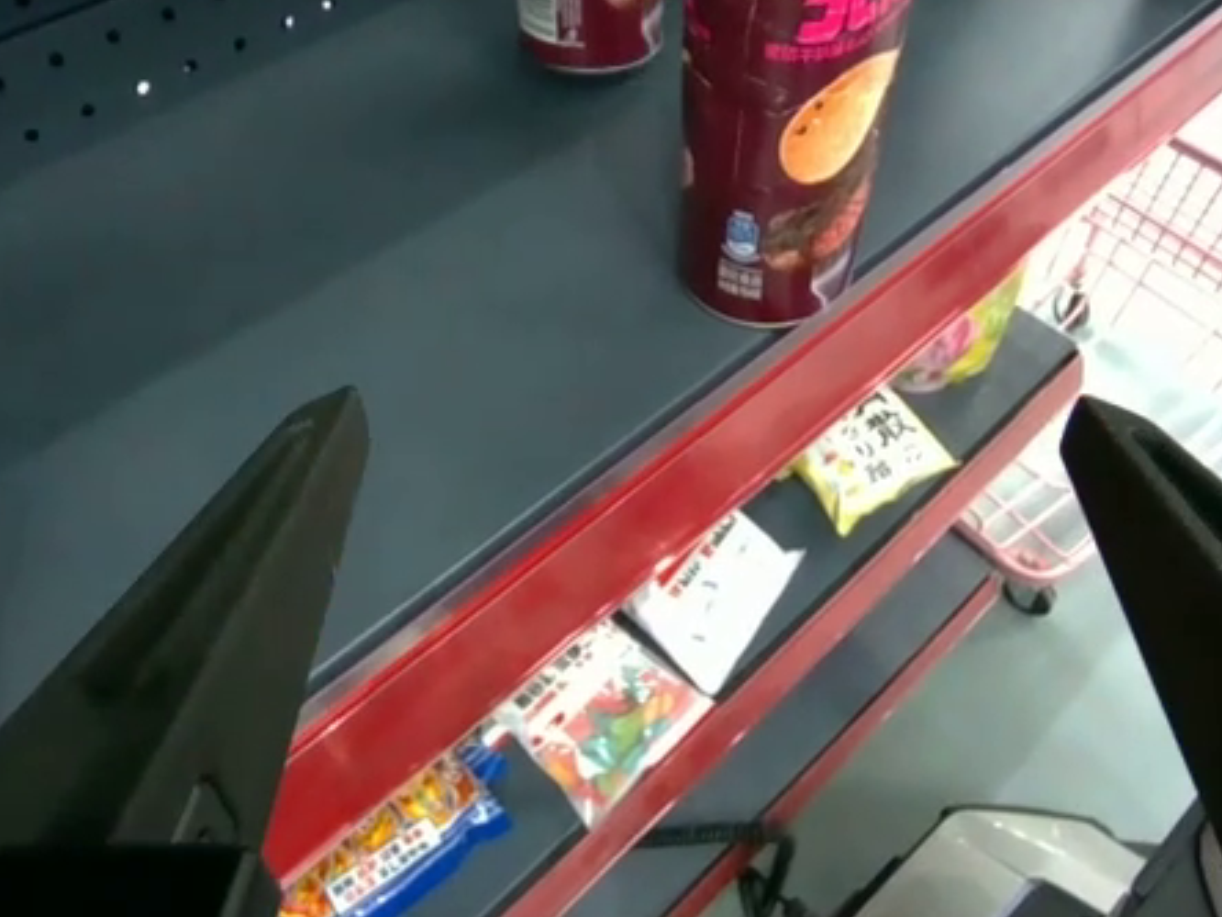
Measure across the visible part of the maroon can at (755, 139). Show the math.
Real size: about 6.2 cm
Edges: (685, 138), (878, 141)
Apparent size = sqrt((878 - 685)^2 + (141 - 138)^2) = 193 px
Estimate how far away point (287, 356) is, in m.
0.330
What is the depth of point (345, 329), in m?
0.337
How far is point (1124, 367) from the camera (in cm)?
145.3
